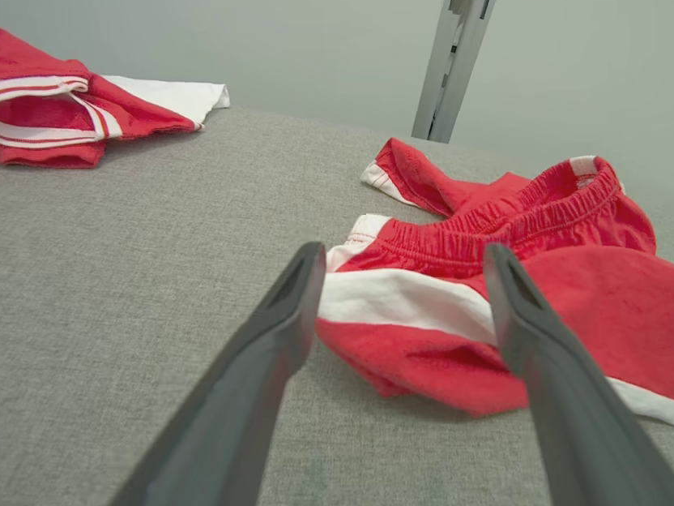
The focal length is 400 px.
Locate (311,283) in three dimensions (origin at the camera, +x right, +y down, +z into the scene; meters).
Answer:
(-0.005, 0.007, 0.092)

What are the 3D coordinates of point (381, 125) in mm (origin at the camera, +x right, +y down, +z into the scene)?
(82, -235, 710)

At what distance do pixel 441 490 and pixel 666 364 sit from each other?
0.137 meters

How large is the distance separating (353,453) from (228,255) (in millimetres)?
128

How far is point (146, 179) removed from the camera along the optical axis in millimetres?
284

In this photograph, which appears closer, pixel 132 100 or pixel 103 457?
pixel 103 457

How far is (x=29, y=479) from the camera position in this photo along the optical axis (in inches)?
5.98

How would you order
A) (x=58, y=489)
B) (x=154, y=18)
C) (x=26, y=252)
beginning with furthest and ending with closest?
(x=154, y=18) → (x=26, y=252) → (x=58, y=489)

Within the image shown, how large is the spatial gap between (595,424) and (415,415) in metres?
0.129

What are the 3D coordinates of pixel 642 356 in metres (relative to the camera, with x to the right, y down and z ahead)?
(0.159, 0.055, 0.185)

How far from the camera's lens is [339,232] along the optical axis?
0.262 m

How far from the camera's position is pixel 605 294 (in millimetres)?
191

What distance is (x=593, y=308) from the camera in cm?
18.7

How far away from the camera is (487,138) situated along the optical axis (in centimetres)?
71.7

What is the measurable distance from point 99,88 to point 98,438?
271mm

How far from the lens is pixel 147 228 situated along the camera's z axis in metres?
0.248

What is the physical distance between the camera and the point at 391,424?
17.5cm

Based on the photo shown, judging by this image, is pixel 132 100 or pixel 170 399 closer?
pixel 170 399

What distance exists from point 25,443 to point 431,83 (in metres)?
0.679

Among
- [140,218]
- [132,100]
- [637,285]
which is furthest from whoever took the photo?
[132,100]

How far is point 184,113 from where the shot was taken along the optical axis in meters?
0.359

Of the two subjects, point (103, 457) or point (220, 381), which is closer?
point (220, 381)

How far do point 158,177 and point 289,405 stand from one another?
0.625 feet
